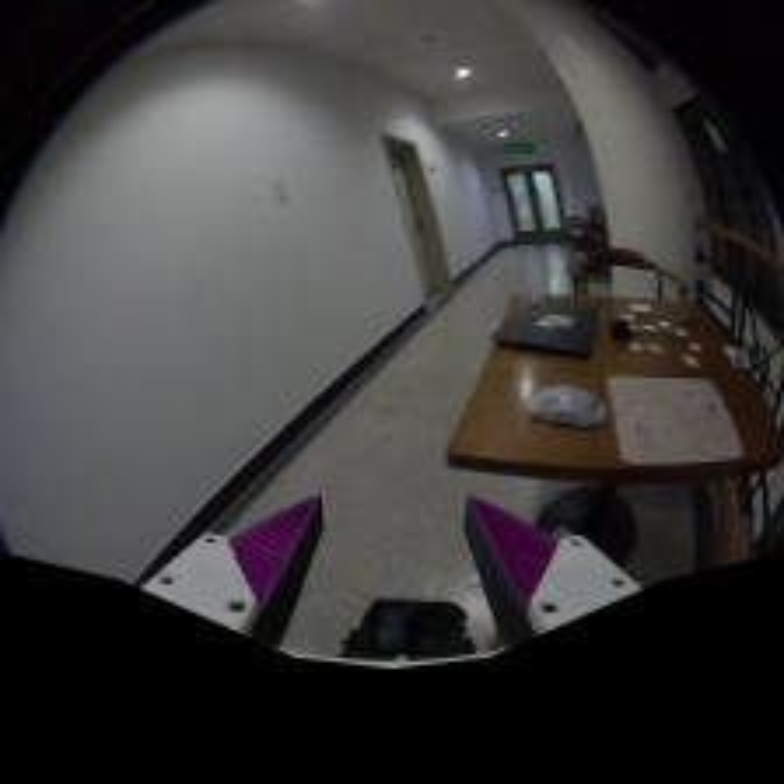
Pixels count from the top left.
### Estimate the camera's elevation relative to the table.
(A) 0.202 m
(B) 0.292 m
(B) 0.292 m

